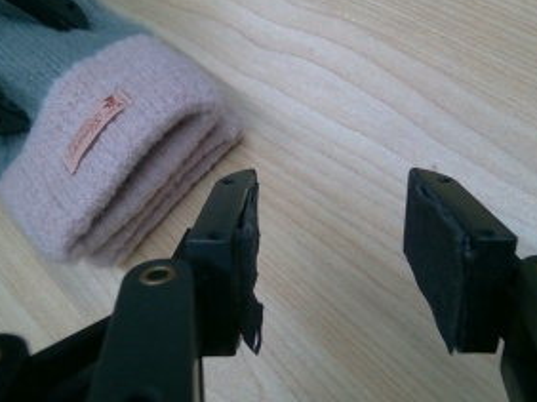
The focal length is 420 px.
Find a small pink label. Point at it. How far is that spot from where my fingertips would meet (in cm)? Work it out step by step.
Where the fingertips would meet: pixel (331, 197), depth ~ 11.2 cm
Small pink label: pixel (119, 101), depth ~ 14.0 cm
Ahead = object depth - fingertip depth = 14.0 - 11.2 = 2.8 cm
Right of the fingertips ~ -7.0 cm
Down from the fingertips ~ -3.1 cm
Total distance = sqrt(ahead**2 + right**2 + down**2) = sqrt(2.8**2 + (-7.0)**2 + (-3.1)**2) = 8.2 cm
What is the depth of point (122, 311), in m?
0.059
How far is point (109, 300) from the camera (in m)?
0.156
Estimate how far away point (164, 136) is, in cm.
14.6
